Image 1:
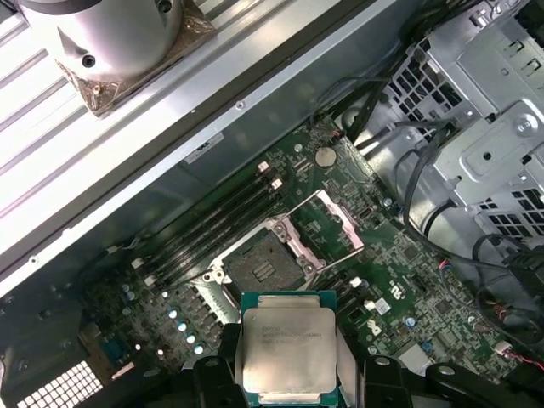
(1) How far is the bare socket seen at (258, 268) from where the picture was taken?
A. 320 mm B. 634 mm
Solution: A.
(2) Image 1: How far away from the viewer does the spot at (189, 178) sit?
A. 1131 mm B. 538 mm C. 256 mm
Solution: C.
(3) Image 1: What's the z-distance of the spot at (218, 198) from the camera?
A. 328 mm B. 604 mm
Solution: A.
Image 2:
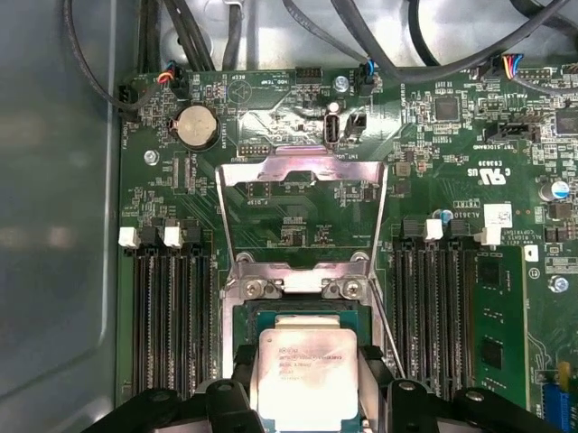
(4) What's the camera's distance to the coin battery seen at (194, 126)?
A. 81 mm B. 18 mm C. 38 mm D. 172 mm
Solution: D.
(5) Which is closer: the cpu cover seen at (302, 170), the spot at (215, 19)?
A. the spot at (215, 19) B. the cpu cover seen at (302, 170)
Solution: B.
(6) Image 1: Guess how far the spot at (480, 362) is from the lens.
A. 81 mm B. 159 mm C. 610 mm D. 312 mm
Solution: D.
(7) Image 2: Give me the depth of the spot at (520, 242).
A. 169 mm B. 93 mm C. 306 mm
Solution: A.
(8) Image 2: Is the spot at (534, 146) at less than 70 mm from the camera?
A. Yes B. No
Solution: B.
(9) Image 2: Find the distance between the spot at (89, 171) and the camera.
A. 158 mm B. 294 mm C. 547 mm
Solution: A.
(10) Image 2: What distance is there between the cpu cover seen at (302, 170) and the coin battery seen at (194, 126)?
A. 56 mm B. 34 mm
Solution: A.
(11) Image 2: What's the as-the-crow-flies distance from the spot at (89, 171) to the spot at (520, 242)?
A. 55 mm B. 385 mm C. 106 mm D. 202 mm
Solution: D.
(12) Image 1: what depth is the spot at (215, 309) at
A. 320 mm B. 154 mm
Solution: A.
